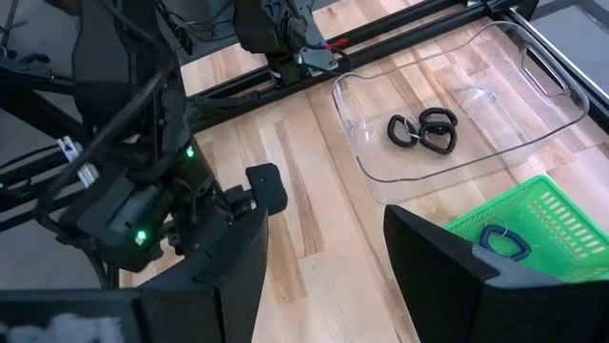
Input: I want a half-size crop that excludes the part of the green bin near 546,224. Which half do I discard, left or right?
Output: right
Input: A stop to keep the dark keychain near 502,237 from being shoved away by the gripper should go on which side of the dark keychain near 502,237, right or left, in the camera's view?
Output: right
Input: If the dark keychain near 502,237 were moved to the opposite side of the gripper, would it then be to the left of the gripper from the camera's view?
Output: yes
